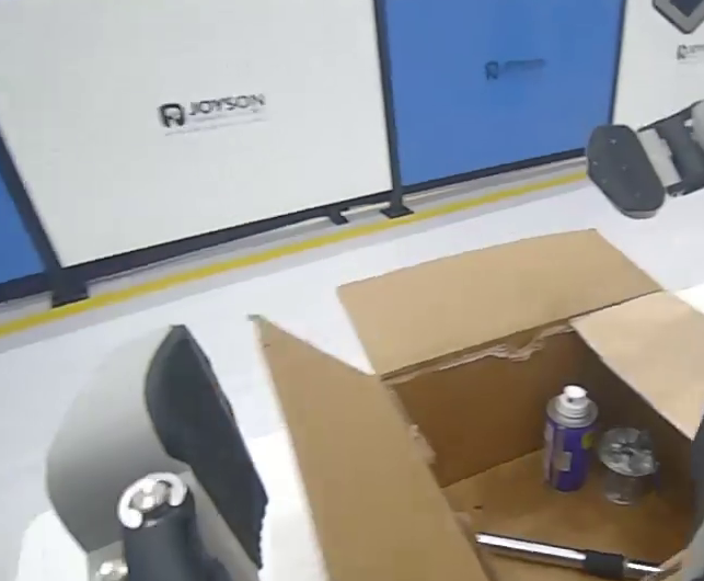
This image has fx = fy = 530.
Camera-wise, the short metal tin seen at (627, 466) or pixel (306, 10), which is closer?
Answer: The short metal tin seen at (627, 466).
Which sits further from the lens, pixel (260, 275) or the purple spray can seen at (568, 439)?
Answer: Pixel (260, 275).
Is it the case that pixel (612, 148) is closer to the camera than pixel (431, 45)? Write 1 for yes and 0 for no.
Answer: 1
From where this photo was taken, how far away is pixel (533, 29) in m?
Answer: Approximately 2.5 m.
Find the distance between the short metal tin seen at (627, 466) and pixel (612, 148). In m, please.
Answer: Approximately 0.3 m.
